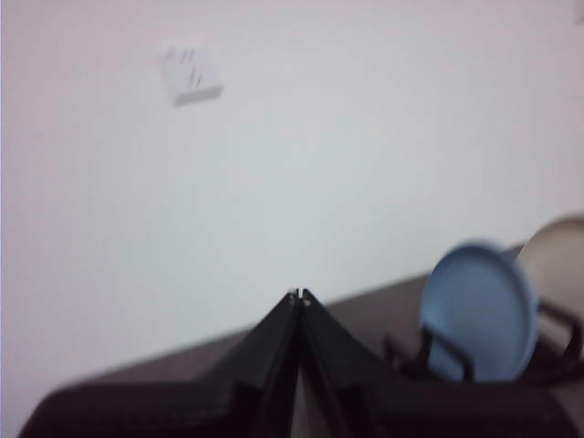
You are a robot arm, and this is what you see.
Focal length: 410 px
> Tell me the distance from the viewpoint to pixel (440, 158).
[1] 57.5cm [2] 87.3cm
[2] 87.3cm
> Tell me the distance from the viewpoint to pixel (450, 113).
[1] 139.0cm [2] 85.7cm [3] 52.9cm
[2] 85.7cm
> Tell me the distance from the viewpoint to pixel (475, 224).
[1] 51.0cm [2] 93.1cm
[2] 93.1cm
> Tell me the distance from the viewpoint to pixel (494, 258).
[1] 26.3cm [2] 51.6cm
[2] 51.6cm
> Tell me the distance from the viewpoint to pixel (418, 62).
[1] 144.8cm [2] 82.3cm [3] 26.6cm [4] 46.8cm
[2] 82.3cm
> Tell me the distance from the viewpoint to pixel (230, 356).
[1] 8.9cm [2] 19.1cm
[1] 8.9cm
